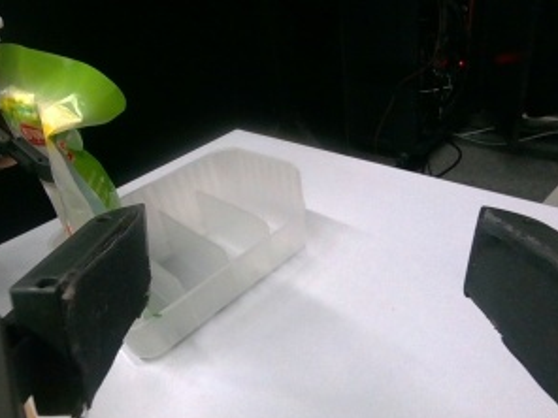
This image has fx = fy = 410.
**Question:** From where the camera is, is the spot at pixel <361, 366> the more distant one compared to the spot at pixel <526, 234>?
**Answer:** yes

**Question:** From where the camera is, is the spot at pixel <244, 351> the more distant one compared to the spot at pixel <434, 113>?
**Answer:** no

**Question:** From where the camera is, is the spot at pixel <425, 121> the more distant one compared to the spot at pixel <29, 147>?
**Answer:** yes

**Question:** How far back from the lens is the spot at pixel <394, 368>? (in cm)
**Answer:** 32.0 cm

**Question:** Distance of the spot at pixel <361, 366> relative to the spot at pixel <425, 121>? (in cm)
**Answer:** 175.4 cm

